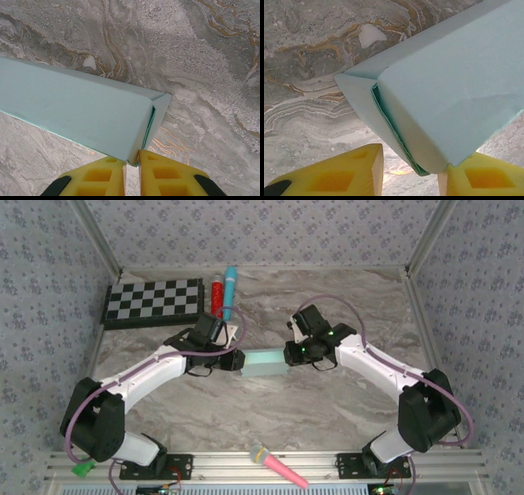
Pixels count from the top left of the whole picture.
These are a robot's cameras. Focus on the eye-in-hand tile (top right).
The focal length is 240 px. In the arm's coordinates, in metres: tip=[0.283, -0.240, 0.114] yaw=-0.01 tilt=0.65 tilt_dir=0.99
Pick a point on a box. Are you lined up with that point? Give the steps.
Box: pixel (483, 72)
Where the gripper would land if lowered straight down: (409, 157)
Error right in the image ≈ 0.020 m
Error up in the image ≈ 0.032 m
Image right, in the arm's axes = (cos(yaw), sin(yaw)) = (cos(-0.01), sin(-0.01)) = (1.000, -0.010)
Image up, in the arm's axes = (-sin(yaw), cos(yaw)) = (0.010, 1.000)
Move = error right · image right + error up · image up = 0.020 · (1.000, -0.010) + 0.032 · (0.010, 1.000) = (0.020, 0.032) m
Goal = tip + move = (0.283, -0.240) + (0.020, 0.032) = (0.303, -0.208) m
Distance to move = √(0.020² + 0.032²) = 0.038 m
Lined up (within 0.02 m)? 0.038 ≥ 0.02, so no
